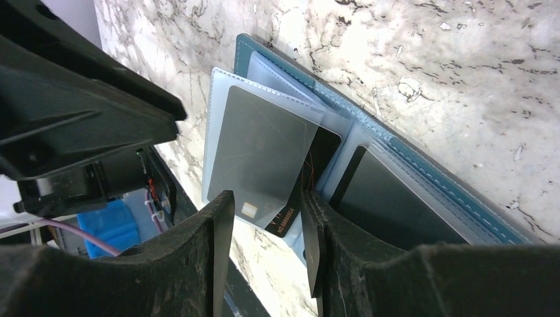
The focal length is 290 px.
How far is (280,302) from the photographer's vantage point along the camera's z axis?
0.721ft

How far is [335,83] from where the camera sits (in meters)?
0.126

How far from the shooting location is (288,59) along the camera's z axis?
144mm

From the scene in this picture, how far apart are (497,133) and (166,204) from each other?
39.2 cm

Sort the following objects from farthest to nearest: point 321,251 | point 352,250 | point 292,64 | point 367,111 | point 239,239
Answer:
point 239,239 > point 292,64 > point 367,111 > point 321,251 > point 352,250

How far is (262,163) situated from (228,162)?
1.8 cm

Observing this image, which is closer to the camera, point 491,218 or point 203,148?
point 491,218

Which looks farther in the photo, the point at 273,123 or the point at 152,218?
the point at 152,218

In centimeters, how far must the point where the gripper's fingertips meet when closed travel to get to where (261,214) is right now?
1.6

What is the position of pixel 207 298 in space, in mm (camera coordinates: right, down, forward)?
(-24, 45, 92)

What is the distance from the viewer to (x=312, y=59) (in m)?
0.132

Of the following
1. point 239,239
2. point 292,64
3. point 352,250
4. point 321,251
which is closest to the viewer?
point 352,250

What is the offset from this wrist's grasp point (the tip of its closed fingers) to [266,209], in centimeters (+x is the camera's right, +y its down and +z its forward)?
(-0.2, 0.8, 0.7)

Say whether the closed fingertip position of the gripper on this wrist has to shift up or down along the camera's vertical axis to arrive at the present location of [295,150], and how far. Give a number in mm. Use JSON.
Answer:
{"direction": "up", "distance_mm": 23}

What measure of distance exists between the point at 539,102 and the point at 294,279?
16.6 centimetres

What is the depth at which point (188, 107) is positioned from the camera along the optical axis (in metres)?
0.266

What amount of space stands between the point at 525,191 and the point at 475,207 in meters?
0.013

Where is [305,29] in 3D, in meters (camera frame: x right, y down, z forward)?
(0.011, -0.060, 0.131)

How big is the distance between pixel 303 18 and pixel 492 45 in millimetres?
78

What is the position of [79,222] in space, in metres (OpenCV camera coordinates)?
(-0.493, 0.152, 0.689)

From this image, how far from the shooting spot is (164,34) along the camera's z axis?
10.54 inches

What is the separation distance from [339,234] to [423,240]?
3.4 cm

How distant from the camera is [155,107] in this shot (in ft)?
0.496

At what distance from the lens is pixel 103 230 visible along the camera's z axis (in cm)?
68.8

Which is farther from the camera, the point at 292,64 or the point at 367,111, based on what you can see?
the point at 292,64

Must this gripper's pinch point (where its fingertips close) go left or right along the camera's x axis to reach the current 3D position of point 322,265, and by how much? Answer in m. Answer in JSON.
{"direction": "right", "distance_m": 0.020}

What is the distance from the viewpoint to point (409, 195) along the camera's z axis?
3.89 inches
